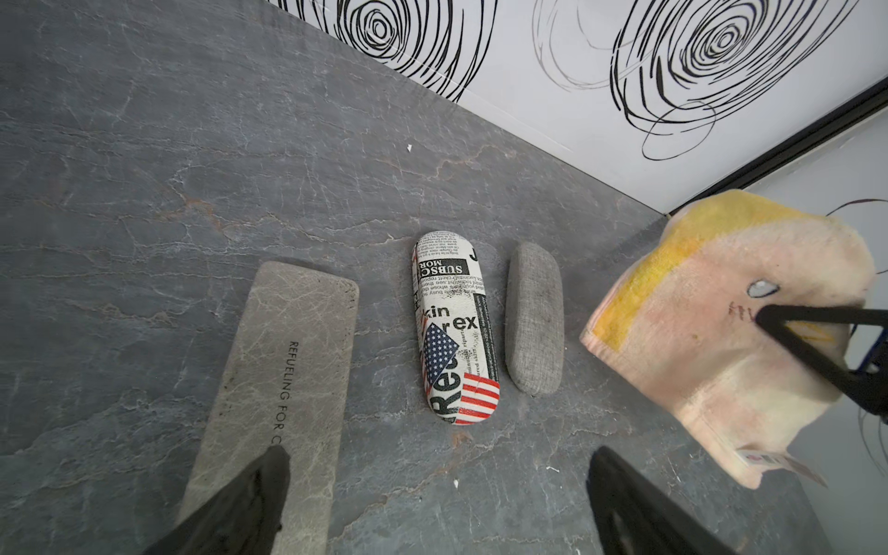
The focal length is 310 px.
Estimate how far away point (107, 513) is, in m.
0.147
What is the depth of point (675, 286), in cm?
27.2
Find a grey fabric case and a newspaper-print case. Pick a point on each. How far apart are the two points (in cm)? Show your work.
Grey fabric case: pixel (534, 317), depth: about 30.1 cm
Newspaper-print case: pixel (456, 331), depth: about 25.1 cm
Offset across the image: about 7.8 cm
Depth offset = 30.1 - 25.1 = 5.0 cm
Distance = sqrt(offset across the image^2 + depth offset^2) = sqrt(7.8^2 + 5.0^2) = 9.3 cm
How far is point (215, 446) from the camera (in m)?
0.151
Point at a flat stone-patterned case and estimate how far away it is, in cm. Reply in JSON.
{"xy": [287, 374], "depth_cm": 18.1}
